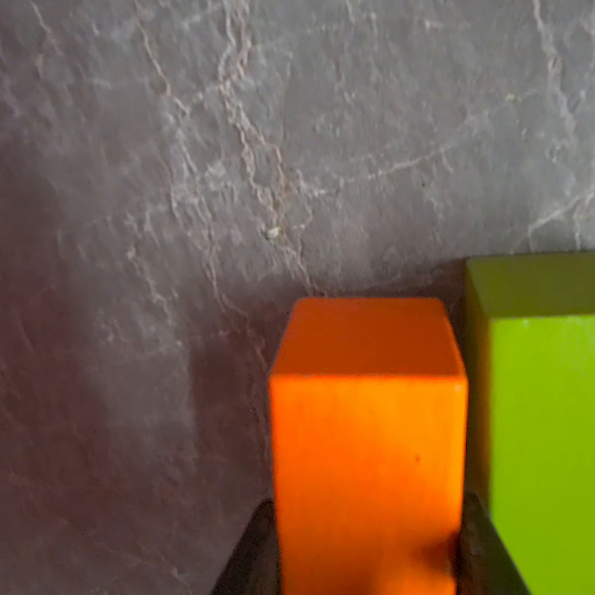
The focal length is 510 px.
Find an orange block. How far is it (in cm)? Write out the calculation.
Position in the image: (369, 376)
Opposite edges: (274, 494), (461, 494)
Size in the image = 461 − 274 = 187 px
Real size ≈ 2.9 cm
Depth = focal length × real size / size in the image = 510 × 2.9 / 187 = 7.9 cm
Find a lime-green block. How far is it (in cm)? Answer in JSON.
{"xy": [569, 329], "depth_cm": 8.2}
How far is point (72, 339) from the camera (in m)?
0.12
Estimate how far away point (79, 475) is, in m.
0.13
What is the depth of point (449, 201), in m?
0.11
